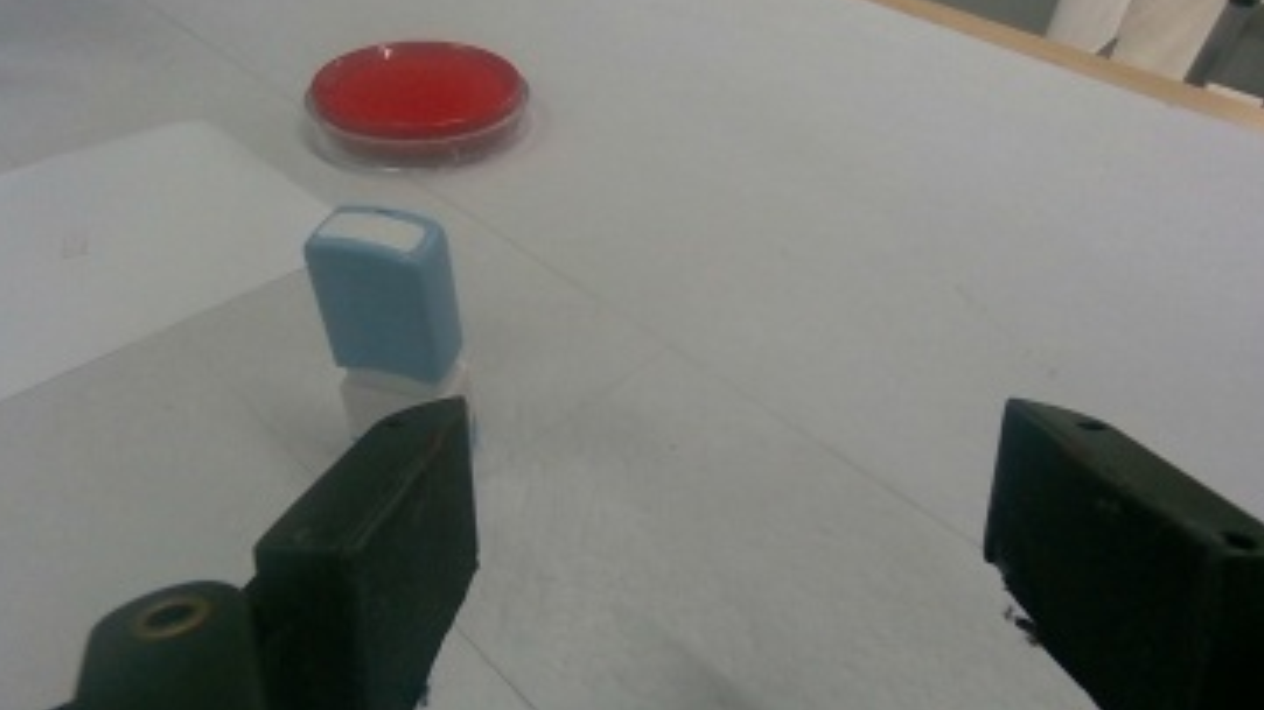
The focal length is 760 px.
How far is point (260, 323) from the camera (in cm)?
20.7
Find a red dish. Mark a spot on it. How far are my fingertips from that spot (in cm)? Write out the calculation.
Where the fingertips would meet: at (724, 449), depth ≈ 11.2 cm
Red dish: at (414, 92), depth ≈ 28.0 cm
Ahead = object depth − fingertip depth = 28.0 − 11.2 = 16.8 cm
Right of the fingertips ≈ -10.1 cm
Down from the fingertips ≈ -12.2 cm
Total distance = √(ahead² + right² + down²) = √(16.8² + (-10.1)² + (-12.2)²) = 23.1 cm
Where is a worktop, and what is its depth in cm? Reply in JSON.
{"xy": [905, 232], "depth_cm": 25.9}
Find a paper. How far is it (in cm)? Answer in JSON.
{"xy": [78, 271], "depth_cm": 21.5}
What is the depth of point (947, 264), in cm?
24.8
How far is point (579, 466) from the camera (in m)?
0.179
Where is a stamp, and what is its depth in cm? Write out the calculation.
Pixel: (390, 302)
Edges: (326, 327), (455, 294)
Size in the image = √((455 − 326)² + (327 − 294)²) = 133 px
True size ≈ 2.5 cm
Depth = focal length × true size ÷ size in the image = 760 × 2.5 ÷ 133 = 14.3 cm
